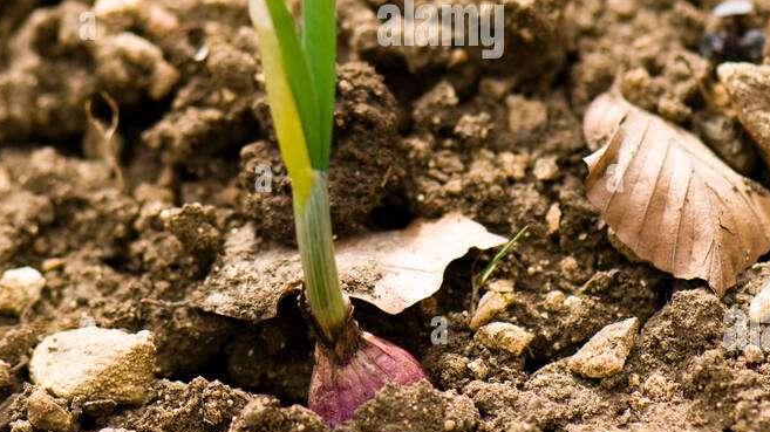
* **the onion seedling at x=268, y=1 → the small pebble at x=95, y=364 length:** 3 inches
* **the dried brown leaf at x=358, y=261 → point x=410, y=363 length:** 1 inch
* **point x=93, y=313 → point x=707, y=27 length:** 5 inches
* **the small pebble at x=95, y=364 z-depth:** 12 inches
